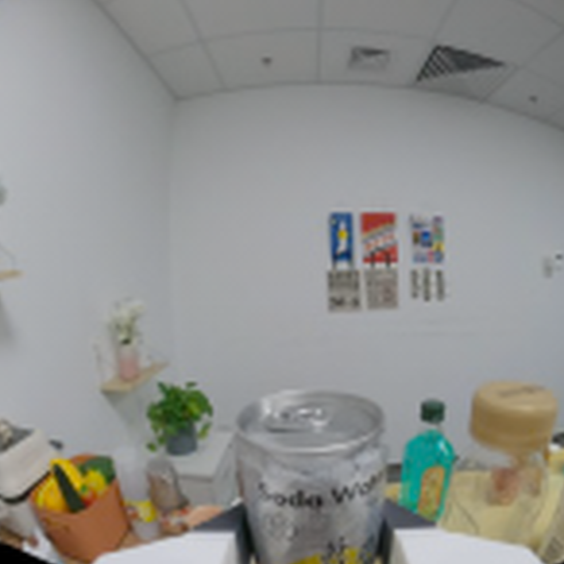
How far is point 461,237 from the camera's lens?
1.844 meters

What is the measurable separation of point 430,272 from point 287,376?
3.449ft

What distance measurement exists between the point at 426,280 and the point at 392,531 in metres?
1.951

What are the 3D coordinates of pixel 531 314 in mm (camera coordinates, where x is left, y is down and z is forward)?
(-1652, 149, 1801)

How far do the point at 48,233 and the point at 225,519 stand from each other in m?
1.131

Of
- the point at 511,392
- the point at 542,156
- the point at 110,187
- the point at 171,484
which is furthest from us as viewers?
the point at 542,156

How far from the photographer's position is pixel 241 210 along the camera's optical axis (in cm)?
194.8

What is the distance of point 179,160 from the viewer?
197.9cm

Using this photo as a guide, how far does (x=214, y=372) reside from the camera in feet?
6.451

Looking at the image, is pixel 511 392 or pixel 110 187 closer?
pixel 511 392

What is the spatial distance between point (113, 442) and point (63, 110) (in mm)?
1325

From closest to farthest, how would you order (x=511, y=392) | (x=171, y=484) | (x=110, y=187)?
(x=511, y=392)
(x=171, y=484)
(x=110, y=187)

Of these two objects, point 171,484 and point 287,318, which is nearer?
point 171,484

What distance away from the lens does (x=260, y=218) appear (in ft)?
6.358

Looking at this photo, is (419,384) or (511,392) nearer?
(511,392)

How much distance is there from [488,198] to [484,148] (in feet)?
1.208

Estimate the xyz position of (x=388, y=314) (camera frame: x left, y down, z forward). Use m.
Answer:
(-0.612, 0.179, 1.880)

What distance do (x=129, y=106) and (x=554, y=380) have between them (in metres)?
3.146

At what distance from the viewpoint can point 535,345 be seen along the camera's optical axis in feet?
5.891

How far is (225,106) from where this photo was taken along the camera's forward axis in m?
1.954

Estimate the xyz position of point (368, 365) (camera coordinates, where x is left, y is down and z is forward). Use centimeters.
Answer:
(-50.9, 48.0, 189.0)

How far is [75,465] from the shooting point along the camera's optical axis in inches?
22.29

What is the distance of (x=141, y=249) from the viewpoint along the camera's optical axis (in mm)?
1606
